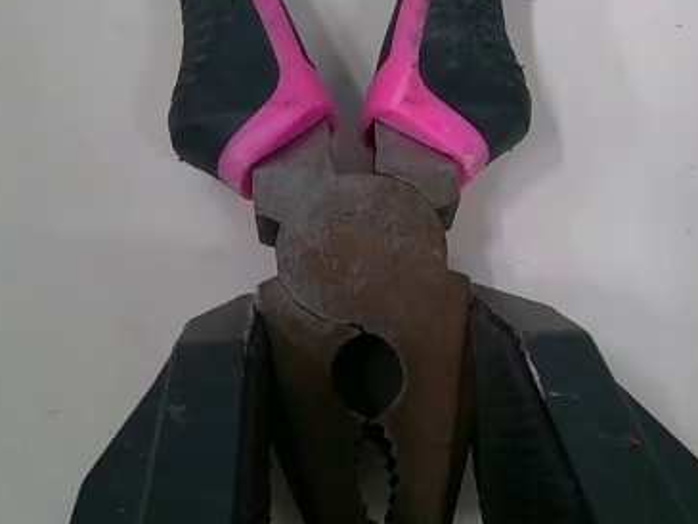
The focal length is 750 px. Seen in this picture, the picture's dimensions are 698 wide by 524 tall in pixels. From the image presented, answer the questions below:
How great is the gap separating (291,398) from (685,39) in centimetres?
8.4

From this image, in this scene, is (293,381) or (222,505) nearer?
(222,505)

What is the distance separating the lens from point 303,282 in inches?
3.34

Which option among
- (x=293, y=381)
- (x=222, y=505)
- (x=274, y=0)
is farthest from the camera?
(x=274, y=0)

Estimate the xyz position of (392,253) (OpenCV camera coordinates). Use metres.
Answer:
(0.005, -0.001, 0.087)

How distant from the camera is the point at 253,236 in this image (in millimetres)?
105

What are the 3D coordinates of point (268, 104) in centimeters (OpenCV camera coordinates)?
(-1.0, -2.0, 9.3)

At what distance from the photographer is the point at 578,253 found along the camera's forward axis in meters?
0.104

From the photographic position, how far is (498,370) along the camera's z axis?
8.1 centimetres

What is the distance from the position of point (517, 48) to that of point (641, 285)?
41 millimetres

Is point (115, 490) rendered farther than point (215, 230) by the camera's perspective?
No

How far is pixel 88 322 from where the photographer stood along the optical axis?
0.325 ft

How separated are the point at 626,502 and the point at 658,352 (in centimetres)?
4.2

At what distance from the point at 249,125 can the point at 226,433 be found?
42 mm

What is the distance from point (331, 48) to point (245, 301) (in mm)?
47

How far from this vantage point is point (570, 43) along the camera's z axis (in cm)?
11.7

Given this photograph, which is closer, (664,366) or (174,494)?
(174,494)

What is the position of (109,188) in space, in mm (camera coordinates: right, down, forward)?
(-35, -11, 107)

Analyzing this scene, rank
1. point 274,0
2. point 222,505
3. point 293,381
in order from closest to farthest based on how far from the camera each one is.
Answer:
point 222,505, point 293,381, point 274,0

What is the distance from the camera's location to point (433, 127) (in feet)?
0.312

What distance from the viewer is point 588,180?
0.356 feet

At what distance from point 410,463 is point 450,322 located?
16 millimetres

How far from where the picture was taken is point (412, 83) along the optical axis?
0.096 m
